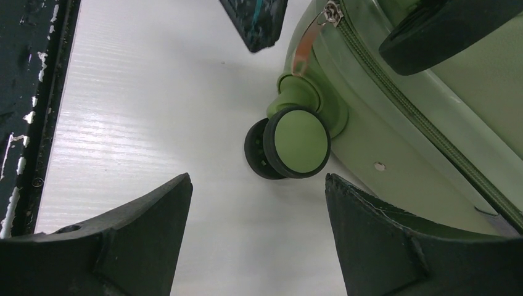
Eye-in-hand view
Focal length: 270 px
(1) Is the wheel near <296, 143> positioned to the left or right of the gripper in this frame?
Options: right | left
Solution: right
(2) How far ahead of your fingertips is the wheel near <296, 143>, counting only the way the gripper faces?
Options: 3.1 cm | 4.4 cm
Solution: 4.4 cm
